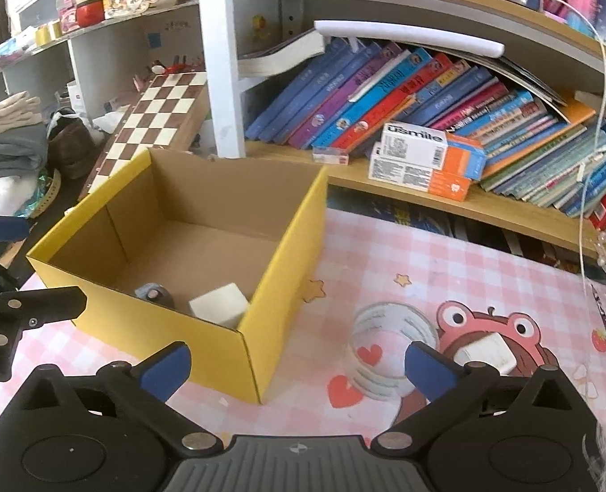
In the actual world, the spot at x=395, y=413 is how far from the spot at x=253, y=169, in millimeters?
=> 289 millimetres
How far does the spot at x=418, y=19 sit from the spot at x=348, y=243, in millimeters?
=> 435 millimetres
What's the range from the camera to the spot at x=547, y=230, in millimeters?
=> 401 millimetres
